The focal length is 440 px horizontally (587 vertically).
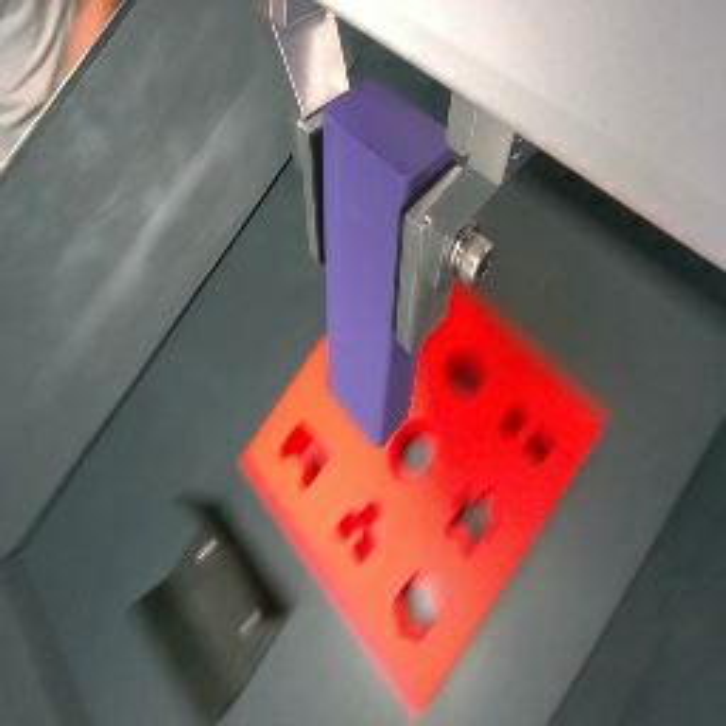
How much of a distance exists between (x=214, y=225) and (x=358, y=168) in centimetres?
46.0

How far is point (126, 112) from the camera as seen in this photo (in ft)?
1.625

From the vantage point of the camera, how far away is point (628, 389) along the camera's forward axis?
0.400 m

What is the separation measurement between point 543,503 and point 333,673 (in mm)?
224

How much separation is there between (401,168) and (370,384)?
75mm

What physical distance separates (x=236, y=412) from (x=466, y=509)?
0.861ft

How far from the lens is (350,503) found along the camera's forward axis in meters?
0.392

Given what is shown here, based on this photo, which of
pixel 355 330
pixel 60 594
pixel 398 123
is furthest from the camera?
pixel 60 594

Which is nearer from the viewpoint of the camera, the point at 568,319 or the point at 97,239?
the point at 568,319

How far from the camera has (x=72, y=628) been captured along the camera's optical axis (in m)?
0.490

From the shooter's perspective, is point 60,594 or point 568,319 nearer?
point 568,319

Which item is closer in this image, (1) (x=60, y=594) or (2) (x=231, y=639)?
(2) (x=231, y=639)

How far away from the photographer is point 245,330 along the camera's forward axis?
0.521 metres

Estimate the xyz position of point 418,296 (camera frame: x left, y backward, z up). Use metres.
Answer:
(-0.018, -0.129, 0.015)

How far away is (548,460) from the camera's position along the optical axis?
35.8 cm

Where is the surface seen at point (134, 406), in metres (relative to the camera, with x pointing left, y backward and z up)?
(0.268, -0.537, -0.040)

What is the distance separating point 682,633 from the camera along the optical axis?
0.319 meters

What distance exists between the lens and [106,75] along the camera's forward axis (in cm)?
48.5

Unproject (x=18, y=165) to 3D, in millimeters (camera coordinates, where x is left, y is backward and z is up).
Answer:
(362, -472, 159)

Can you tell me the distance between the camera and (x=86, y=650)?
47.9cm

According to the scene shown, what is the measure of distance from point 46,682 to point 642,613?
1.908ft

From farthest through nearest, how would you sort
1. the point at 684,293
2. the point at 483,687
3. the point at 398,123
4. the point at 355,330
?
the point at 684,293 > the point at 483,687 > the point at 355,330 > the point at 398,123

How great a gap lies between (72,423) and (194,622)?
0.780 ft
